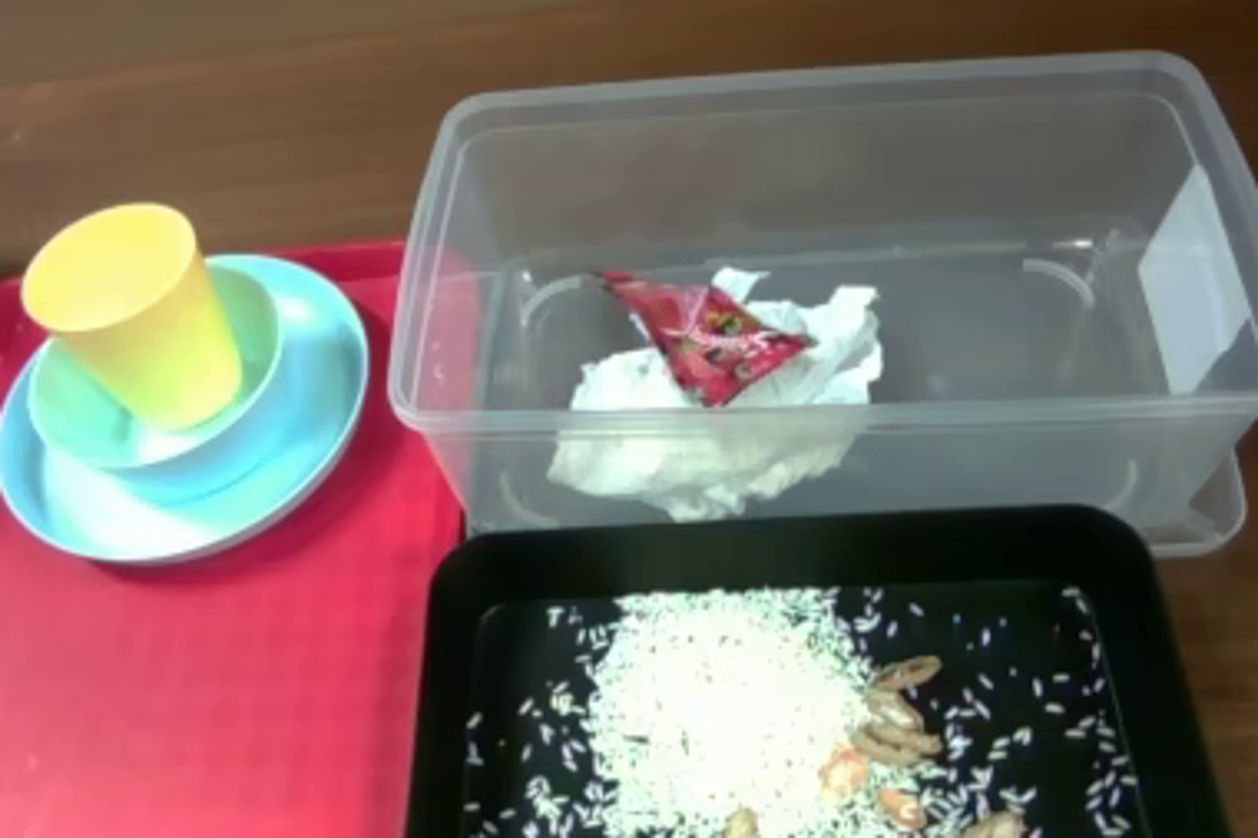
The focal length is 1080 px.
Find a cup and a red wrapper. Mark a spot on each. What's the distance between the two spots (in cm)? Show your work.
Cup: pixel (120, 296), depth ≈ 45.7 cm
Red wrapper: pixel (716, 342), depth ≈ 45.3 cm
Gap in the image plane ≈ 25.4 cm
Depth gap = 45.7 - 45.3 = 0.4 cm
Distance = √(gap in the image plane² + depth gap²) = √(25.4² + 0.4²) = 25.4 cm
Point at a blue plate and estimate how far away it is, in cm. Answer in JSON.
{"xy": [77, 508], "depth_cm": 50.0}
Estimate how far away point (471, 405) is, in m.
0.475
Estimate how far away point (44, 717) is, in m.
0.455
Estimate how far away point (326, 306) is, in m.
0.531
